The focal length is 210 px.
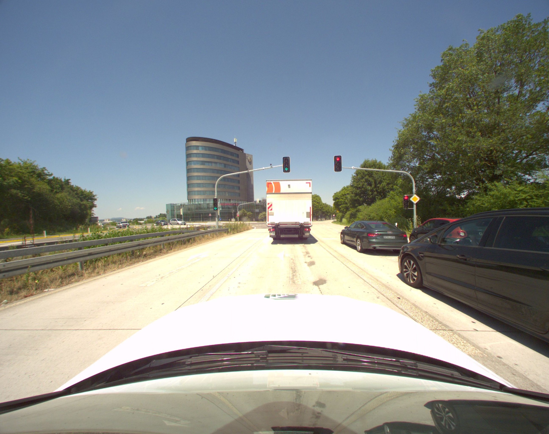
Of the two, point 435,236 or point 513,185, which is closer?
point 435,236

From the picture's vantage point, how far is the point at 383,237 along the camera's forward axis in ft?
26.6

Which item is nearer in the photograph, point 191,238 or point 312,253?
point 312,253

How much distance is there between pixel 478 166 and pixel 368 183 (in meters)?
26.4

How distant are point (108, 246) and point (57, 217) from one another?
137 ft

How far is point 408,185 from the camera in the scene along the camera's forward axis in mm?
22144

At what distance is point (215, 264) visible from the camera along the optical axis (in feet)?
22.5

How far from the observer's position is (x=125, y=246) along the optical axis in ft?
24.0

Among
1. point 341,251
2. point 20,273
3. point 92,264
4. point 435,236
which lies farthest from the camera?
point 341,251

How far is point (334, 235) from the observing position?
16973mm

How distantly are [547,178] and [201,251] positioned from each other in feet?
58.1

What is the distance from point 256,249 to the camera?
33.0 ft

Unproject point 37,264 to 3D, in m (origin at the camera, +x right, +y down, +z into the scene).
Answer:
(-5.55, 1.12, 4.74)

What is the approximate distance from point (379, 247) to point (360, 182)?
3732 cm

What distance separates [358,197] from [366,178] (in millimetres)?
4040

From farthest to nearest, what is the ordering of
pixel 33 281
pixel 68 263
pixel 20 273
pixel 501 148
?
pixel 501 148, pixel 68 263, pixel 33 281, pixel 20 273

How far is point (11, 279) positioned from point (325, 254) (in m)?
8.90

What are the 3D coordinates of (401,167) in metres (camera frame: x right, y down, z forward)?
(12.30, -4.78, 20.47)

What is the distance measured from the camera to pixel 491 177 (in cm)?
1585

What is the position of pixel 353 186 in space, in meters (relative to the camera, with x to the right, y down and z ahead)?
(16.20, -6.30, 44.50)

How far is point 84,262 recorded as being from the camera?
6.08m

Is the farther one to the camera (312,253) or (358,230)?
(358,230)

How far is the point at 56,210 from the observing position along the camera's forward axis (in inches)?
1215
